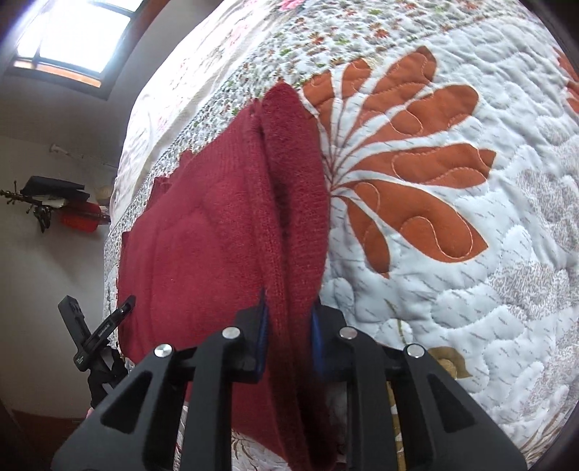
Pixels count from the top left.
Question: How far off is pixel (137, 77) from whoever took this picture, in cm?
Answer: 113.4 cm

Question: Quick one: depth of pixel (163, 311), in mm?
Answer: 220 mm

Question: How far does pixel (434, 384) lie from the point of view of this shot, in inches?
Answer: 2.0 in

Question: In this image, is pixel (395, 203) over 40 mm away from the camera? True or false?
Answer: true

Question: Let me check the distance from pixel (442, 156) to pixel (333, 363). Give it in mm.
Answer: 100 mm

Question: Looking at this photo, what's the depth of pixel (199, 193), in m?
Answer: 0.213 m

